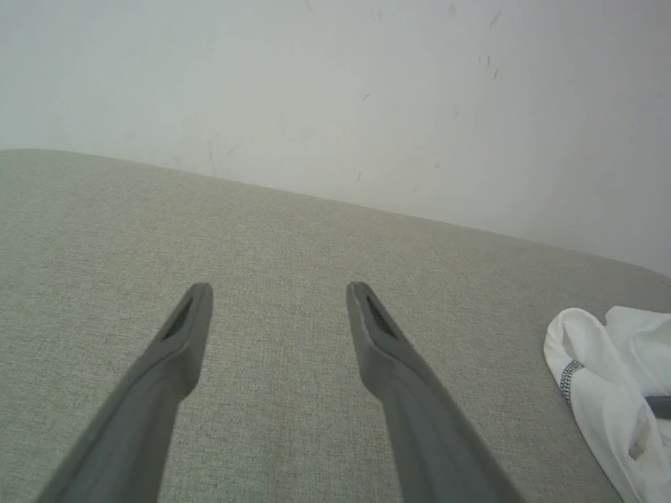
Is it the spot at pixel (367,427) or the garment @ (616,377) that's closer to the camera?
The spot at pixel (367,427) is closer.

